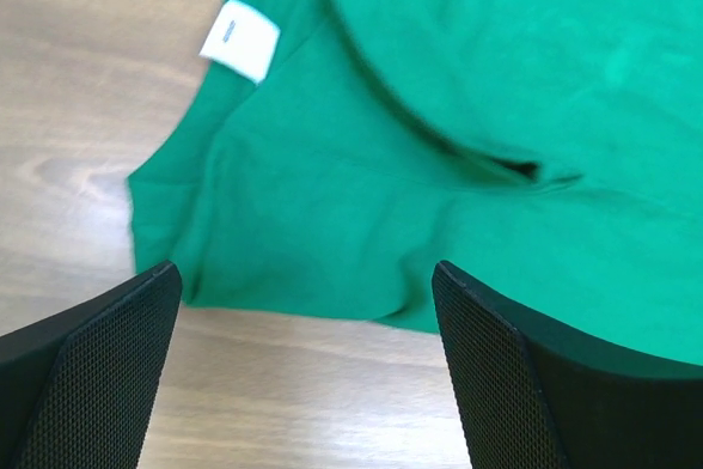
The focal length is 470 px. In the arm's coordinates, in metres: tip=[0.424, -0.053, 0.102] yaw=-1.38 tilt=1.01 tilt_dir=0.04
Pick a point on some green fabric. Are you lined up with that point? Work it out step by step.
Green fabric: at (452, 53)
Spot straight below the gripper: (272, 271)
Gap right in the image ≈ 0.098 m
Gap up in the image ≈ 0.119 m
Image right, in the arm's axes = (cos(yaw), sin(yaw)) = (cos(-1.38), sin(-1.38)) = (0.190, -0.982)
Image up, in the arm's axes = (-sin(yaw), cos(yaw)) = (0.982, 0.190)
Move = gap right * image right + gap up * image up = 0.098 * (0.190, -0.982) + 0.119 * (0.982, 0.190) = (0.135, -0.074) m
New position = tip + move = (0.424, -0.053) + (0.135, -0.074) = (0.559, -0.127) m
Distance to move = sqrt(0.135^2 + (-0.074)^2) = 0.154 m
Lined up (within 0.02 m)? 0.154 >= 0.02, so no
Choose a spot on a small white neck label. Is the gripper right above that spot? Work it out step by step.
Small white neck label: at (242, 40)
Spot straight below the gripper: (272, 271)
Gap right in the image ≈ -0.017 m
Gap up in the image ≈ 0.110 m
Image right, in the arm's axes = (cos(yaw), sin(yaw)) = (cos(-1.38), sin(-1.38)) = (0.190, -0.982)
Image up, in the arm's axes = (-sin(yaw), cos(yaw)) = (0.982, 0.190)
Move = gap right * image right + gap up * image up = -0.017 * (0.190, -0.982) + 0.110 * (0.982, 0.190) = (0.105, 0.038) m
New position = tip + move = (0.424, -0.053) + (0.105, 0.038) = (0.529, -0.015) m
Distance to move = sqrt(0.105^2 + 0.038^2) = 0.112 m
Lined up (within 0.02 m)? 0.112 >= 0.02, so no
